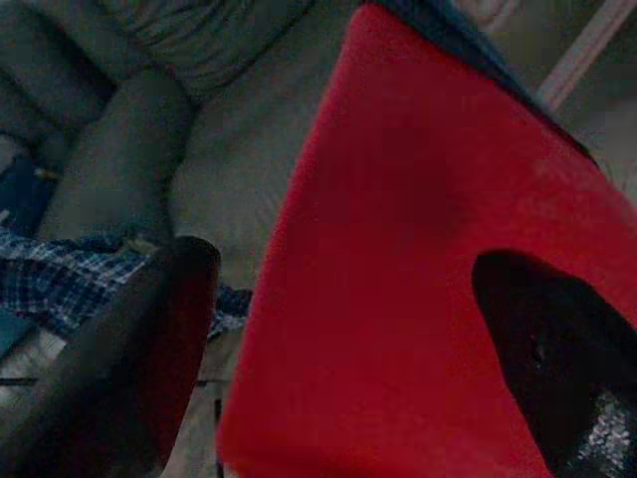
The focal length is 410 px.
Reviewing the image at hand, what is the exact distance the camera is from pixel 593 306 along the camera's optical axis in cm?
6.5

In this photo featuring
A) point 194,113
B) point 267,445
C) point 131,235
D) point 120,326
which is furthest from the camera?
point 194,113

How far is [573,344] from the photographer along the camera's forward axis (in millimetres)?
62

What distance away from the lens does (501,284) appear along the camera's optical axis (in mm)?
87

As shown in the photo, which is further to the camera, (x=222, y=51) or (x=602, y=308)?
(x=222, y=51)

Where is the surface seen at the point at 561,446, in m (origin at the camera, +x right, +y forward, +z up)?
(0.039, 0.065, -0.033)

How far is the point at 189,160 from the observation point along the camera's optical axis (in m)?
0.799

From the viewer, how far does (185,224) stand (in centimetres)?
71.9

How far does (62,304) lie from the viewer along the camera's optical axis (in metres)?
0.498

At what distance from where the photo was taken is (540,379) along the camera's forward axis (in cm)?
7.0

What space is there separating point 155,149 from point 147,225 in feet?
0.610

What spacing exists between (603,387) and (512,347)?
0.024m

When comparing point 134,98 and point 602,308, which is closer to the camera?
point 602,308

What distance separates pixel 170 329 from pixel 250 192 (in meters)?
0.594

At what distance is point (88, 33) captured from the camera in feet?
3.148

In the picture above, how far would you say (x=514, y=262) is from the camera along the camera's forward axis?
8.6 centimetres

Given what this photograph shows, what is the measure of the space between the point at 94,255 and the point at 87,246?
0.034m

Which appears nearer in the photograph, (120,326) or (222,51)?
(120,326)

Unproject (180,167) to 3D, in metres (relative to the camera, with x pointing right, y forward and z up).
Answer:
(-0.276, 0.800, 0.141)

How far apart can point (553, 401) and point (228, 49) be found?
0.954 m

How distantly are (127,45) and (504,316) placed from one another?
1.104m

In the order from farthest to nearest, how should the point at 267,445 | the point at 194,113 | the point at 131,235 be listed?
the point at 194,113
the point at 131,235
the point at 267,445

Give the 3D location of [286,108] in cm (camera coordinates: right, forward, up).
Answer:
(-5.4, 63.8, 20.7)
